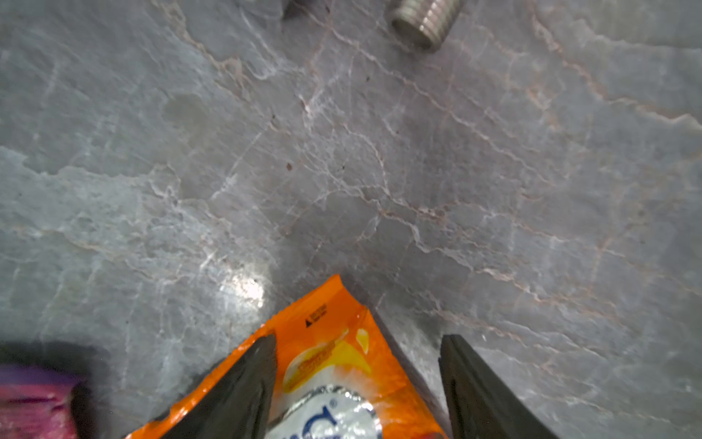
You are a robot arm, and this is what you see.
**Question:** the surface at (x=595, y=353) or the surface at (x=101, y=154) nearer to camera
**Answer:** That would be the surface at (x=101, y=154).

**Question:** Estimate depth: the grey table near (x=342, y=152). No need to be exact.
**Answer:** Around 90 millimeters.

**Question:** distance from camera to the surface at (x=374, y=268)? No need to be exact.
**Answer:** 97 millimeters or so.

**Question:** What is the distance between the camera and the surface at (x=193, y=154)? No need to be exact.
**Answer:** The camera is 87 millimeters from the surface at (x=193, y=154).

